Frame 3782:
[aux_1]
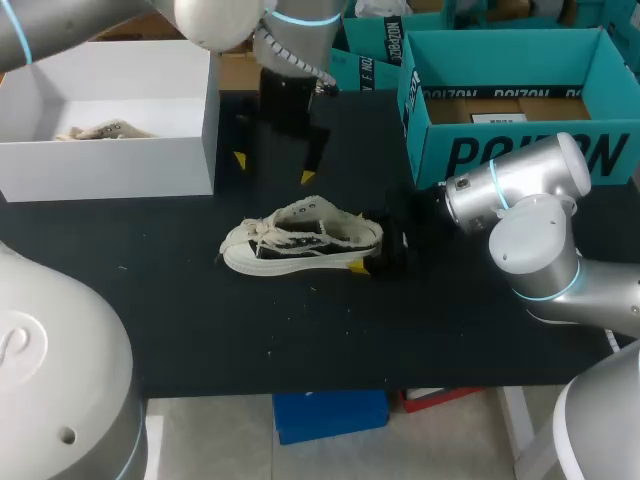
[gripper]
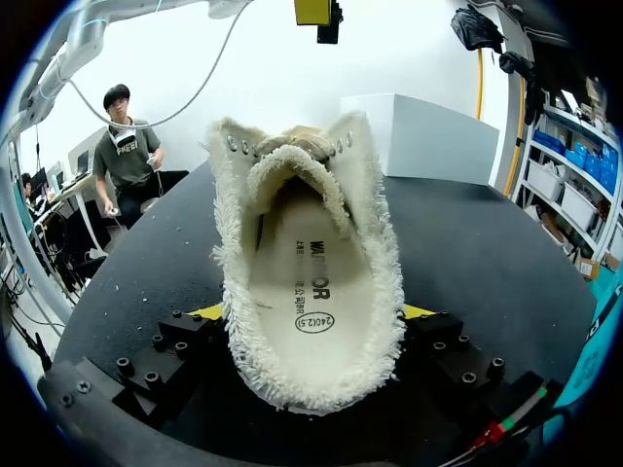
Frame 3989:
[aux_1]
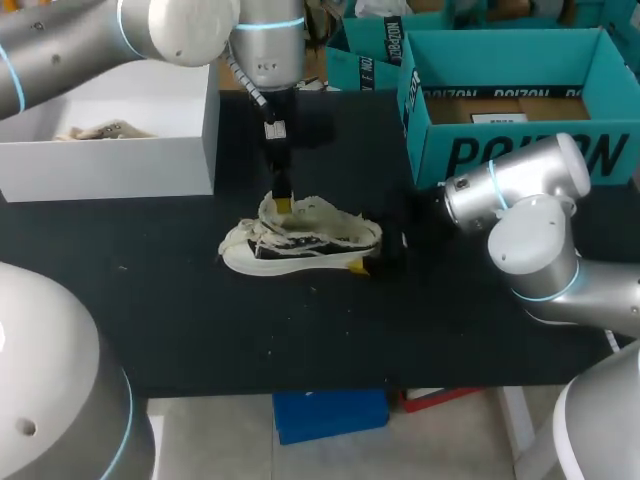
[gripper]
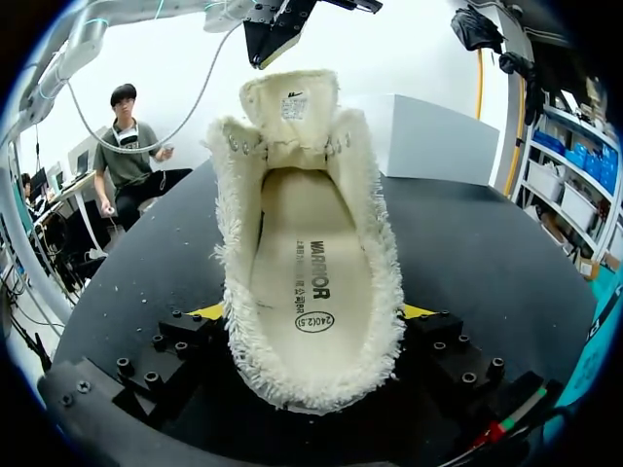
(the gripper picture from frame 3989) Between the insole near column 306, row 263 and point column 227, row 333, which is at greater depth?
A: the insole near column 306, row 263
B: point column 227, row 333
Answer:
A
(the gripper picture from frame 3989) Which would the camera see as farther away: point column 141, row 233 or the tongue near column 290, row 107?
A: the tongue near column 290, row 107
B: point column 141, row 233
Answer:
B
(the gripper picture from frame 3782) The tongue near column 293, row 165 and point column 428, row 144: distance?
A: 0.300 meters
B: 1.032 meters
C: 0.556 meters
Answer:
A
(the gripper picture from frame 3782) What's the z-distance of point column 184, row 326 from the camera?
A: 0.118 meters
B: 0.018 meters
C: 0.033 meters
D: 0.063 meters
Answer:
D
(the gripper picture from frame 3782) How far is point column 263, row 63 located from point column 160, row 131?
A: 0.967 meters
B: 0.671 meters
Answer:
A
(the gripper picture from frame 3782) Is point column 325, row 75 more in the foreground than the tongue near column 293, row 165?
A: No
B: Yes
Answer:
A
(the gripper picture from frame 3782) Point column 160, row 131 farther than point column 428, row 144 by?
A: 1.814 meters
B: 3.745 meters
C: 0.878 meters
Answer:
C
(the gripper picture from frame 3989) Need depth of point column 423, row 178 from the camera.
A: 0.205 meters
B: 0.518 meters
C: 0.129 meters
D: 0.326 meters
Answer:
D
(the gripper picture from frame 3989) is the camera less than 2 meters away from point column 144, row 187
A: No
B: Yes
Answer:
B
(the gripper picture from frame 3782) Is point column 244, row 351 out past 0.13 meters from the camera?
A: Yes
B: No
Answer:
B
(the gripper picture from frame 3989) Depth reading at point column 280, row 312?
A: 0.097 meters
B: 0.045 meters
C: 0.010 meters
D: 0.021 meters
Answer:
A
